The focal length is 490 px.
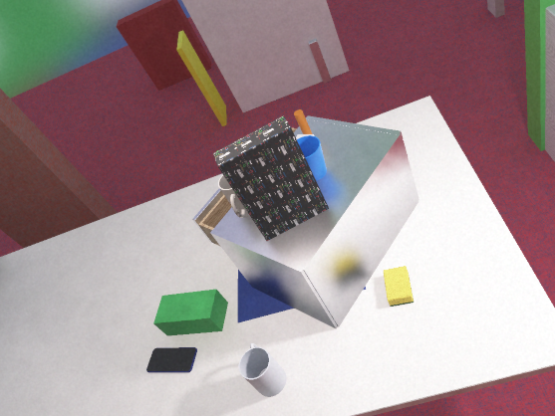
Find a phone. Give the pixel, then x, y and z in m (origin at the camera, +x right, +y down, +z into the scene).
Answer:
(171,360), at (-0.308, 0.447, 1.421)

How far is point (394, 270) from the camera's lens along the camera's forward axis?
4.277ft

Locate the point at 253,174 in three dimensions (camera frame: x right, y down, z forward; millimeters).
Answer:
(-52, -73, 1068)

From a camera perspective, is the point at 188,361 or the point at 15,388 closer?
the point at 188,361

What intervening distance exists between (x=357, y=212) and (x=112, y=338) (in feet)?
3.015

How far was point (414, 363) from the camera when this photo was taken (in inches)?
45.50

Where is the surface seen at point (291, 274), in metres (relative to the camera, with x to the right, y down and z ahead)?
(0.033, 0.158, 1.160)

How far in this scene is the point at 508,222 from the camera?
87.47 inches

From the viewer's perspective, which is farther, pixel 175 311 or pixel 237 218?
pixel 175 311

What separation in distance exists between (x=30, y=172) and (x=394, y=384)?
7.010 feet

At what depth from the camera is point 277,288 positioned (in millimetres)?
1331

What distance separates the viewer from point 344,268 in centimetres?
123.7

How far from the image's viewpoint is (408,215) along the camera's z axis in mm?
1435

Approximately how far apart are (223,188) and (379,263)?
0.486 metres

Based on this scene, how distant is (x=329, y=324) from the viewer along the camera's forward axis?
4.274 ft

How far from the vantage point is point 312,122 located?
1456mm

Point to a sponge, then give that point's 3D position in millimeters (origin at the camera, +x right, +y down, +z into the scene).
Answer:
[398, 286], at (315, 204, 1268)

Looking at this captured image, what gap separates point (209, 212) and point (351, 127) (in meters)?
0.475

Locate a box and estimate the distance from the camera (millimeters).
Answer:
(191,312), 1414 millimeters
